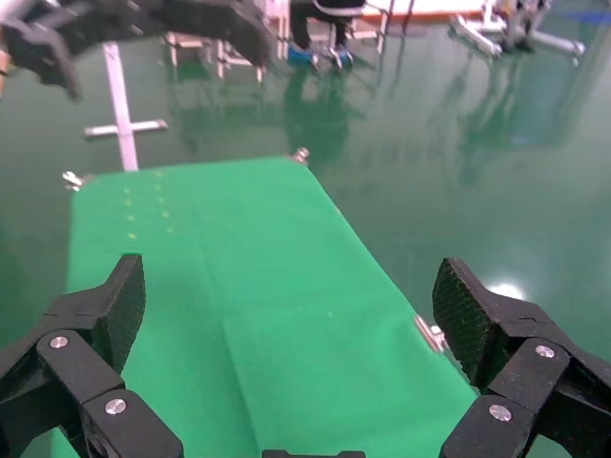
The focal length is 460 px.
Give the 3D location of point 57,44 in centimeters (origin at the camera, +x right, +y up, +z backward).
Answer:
(-13.2, 9.8, -23.4)

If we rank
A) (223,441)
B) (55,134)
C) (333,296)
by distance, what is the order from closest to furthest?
(223,441), (333,296), (55,134)

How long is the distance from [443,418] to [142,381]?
0.44 meters

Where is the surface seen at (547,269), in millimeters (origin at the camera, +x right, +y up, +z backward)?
(1070, -182, -2132)

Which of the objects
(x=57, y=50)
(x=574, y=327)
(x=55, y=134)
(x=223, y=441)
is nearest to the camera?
(x=57, y=50)

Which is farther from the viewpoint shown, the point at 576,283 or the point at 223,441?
the point at 576,283

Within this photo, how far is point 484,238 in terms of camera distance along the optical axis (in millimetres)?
2287

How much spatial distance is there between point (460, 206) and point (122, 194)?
6.172 ft

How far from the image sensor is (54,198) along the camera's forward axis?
2.21 meters

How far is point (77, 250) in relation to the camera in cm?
92.2

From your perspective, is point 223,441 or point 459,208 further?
point 459,208

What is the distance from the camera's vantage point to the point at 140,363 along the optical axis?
0.70m

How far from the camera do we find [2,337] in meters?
1.53

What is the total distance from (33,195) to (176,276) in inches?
69.91

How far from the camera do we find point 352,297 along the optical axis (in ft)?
2.75

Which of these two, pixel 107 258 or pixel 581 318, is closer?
pixel 107 258

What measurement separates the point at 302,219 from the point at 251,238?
0.13 metres

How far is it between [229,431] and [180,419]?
74 mm

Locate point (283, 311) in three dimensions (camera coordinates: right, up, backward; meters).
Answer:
(-0.040, -0.146, -0.805)

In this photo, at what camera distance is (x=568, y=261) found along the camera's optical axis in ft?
7.15

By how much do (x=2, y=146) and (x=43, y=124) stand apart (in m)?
0.33

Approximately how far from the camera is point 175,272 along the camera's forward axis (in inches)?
34.54

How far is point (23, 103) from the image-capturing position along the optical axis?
307.0 cm
